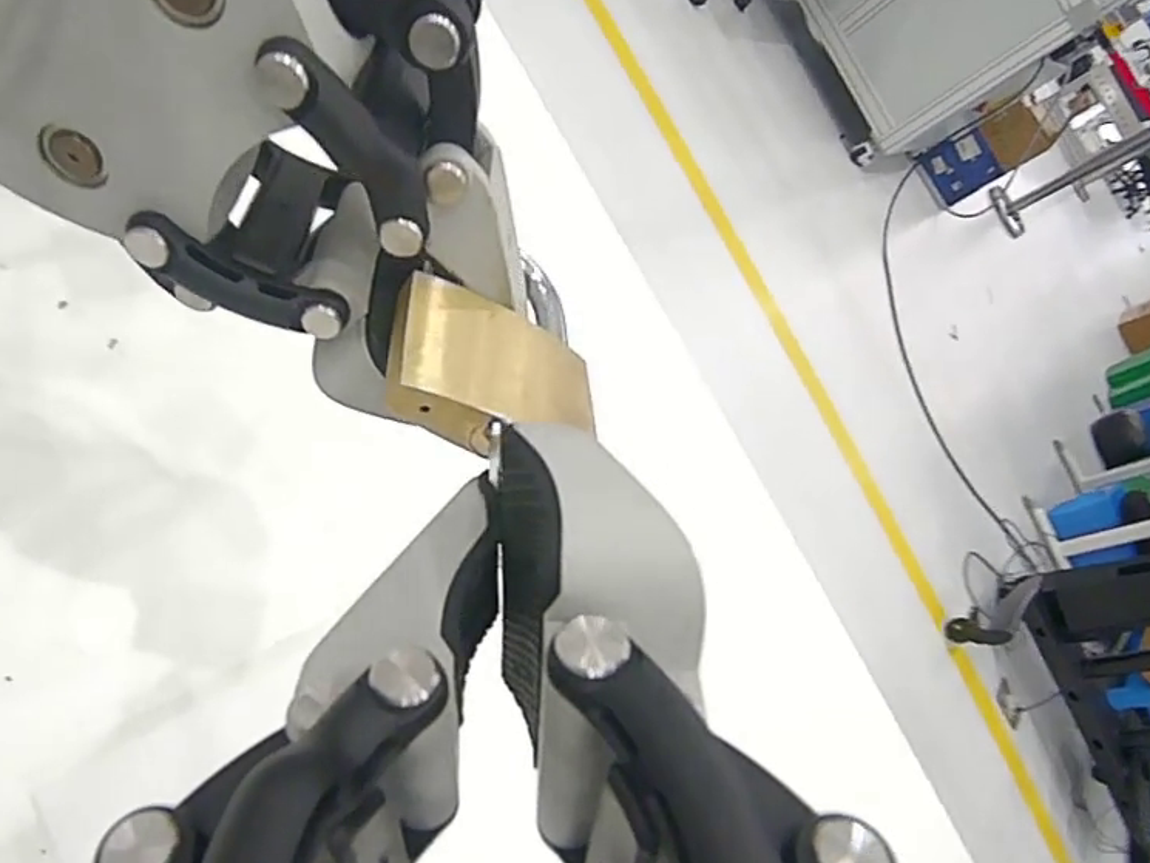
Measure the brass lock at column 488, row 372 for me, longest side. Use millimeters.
Probably 44 mm.
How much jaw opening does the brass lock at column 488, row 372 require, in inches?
Around 1.1 in across.
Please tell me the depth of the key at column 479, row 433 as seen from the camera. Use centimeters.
14.8 cm or so.
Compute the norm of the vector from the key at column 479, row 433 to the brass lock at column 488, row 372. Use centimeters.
It comes to 1.2 cm.
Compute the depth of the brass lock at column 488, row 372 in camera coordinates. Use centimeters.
The camera is 14.4 cm from the brass lock at column 488, row 372.
